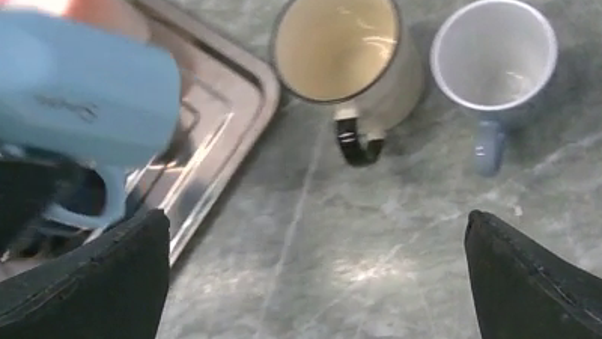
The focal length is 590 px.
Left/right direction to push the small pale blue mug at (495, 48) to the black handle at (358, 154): left.
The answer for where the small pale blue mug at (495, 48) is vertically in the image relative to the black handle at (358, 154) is up.
